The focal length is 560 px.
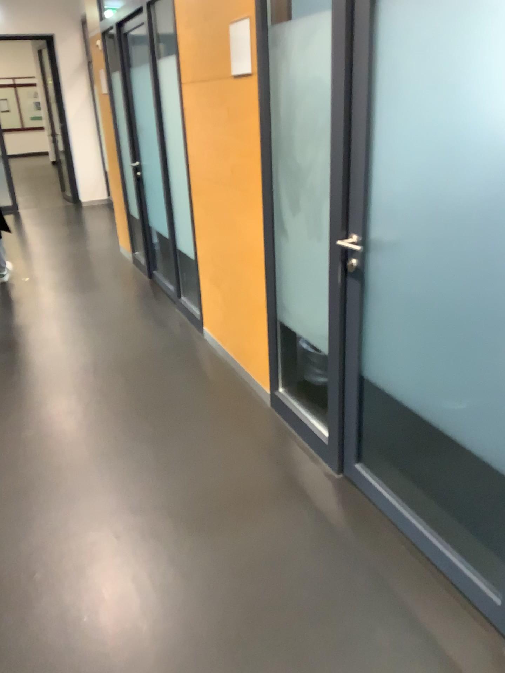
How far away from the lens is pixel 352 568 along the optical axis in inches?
73.5

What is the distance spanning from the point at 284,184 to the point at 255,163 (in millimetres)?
243

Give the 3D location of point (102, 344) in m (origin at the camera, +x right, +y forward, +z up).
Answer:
(-1.00, 3.71, -0.10)

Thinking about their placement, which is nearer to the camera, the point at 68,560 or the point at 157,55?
the point at 68,560

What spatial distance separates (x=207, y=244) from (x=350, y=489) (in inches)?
67.0

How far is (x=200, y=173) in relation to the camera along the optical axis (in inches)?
124

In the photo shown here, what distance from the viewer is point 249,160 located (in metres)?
2.60

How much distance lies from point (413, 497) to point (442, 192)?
1212 millimetres

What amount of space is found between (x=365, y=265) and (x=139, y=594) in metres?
1.34

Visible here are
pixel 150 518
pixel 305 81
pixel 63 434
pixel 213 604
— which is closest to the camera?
pixel 213 604

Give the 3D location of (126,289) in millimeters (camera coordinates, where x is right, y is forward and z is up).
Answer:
(-1079, 4789, 345)

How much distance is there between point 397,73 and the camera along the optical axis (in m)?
1.60

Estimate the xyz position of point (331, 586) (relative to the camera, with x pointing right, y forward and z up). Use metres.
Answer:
(0.26, 1.80, -0.83)

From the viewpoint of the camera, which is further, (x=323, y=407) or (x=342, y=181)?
(x=323, y=407)

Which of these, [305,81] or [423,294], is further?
[305,81]

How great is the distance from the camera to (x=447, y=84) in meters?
1.42

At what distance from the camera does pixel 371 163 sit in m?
1.80

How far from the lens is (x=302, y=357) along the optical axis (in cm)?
270

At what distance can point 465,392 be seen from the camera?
158cm

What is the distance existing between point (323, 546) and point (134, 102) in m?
3.91

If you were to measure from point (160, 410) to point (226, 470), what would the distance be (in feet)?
2.10

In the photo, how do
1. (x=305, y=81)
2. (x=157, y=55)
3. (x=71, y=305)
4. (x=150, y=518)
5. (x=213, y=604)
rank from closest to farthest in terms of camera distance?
(x=213, y=604) < (x=305, y=81) < (x=150, y=518) < (x=157, y=55) < (x=71, y=305)

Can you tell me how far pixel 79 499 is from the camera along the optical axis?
2.27 meters
